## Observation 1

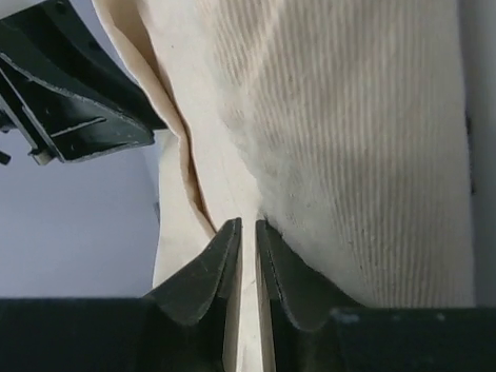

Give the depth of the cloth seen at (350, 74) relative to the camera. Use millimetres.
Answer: 90 millimetres
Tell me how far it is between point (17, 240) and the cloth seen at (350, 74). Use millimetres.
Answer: 869 millimetres
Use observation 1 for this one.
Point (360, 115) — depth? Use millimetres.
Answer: 91 millimetres
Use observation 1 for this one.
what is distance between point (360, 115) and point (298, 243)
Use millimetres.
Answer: 46 millimetres
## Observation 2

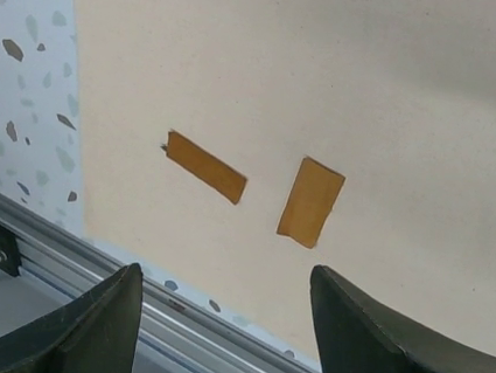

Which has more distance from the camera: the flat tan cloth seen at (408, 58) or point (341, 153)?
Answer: point (341, 153)
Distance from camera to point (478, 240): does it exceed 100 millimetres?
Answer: yep
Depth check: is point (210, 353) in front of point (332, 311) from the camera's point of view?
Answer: nope
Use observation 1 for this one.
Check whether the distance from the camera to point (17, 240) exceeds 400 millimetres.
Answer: yep
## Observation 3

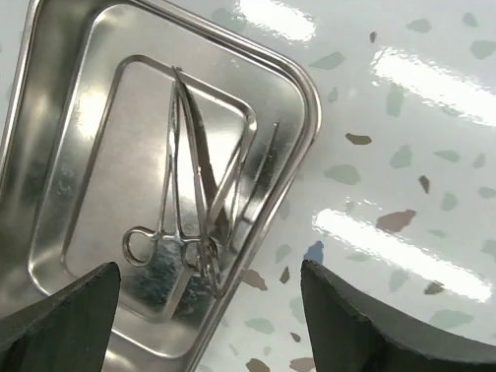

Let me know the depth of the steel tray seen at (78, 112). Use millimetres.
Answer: 249 millimetres
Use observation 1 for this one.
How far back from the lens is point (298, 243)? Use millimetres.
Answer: 122 millimetres
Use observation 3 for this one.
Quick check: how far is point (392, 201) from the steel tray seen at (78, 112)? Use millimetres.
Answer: 205 millimetres
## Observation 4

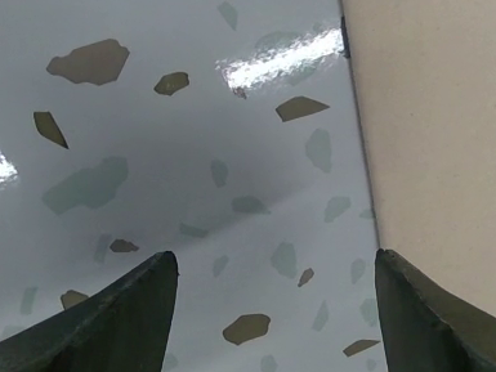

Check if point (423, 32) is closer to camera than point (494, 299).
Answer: yep
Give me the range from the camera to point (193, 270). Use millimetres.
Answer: 179 millimetres
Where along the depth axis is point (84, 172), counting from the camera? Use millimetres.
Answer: 154 millimetres
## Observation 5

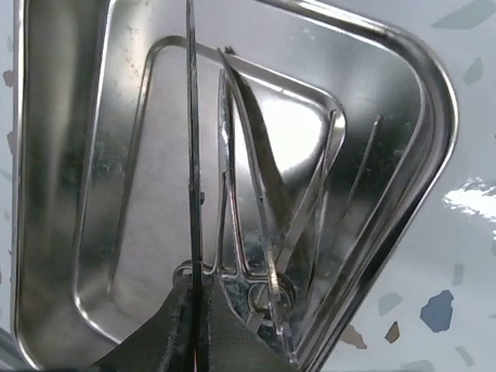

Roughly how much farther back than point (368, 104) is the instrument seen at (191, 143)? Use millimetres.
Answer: 27 millimetres
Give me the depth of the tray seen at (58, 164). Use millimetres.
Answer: 213 millimetres
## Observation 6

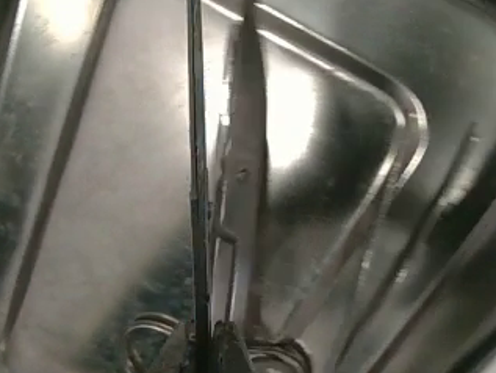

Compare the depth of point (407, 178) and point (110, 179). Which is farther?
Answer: point (110, 179)
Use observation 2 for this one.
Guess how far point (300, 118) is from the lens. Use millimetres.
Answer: 238 millimetres
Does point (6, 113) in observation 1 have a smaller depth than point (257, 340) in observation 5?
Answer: nope
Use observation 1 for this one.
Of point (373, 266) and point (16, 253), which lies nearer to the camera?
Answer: point (373, 266)
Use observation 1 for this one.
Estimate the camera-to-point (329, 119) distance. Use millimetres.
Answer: 97 millimetres
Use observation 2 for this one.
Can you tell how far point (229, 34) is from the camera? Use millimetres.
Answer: 232 millimetres
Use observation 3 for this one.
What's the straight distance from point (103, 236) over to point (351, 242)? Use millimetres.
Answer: 170 millimetres
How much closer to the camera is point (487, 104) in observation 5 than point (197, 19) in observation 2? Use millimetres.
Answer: 86 millimetres
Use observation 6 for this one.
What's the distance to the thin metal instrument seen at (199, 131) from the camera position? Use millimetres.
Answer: 172 millimetres
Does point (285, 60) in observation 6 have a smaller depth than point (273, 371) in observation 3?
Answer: yep
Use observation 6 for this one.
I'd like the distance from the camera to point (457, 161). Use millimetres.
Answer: 159 millimetres
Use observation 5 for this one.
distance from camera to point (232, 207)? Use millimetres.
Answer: 201 millimetres
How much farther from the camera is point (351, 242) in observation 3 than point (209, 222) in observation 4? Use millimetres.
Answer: 63 millimetres
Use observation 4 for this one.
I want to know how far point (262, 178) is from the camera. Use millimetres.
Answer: 171 millimetres
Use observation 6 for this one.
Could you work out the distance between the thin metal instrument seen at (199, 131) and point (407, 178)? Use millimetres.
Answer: 58 millimetres
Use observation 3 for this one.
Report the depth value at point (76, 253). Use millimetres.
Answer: 277 millimetres
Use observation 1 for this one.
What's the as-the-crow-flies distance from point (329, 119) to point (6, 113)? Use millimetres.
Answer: 267 millimetres
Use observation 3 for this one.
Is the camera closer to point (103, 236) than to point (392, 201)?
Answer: nope
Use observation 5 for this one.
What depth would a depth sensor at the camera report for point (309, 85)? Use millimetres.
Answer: 170 millimetres
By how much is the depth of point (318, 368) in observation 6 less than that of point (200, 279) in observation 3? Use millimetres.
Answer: 63 millimetres
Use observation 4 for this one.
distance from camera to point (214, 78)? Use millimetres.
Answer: 152 millimetres
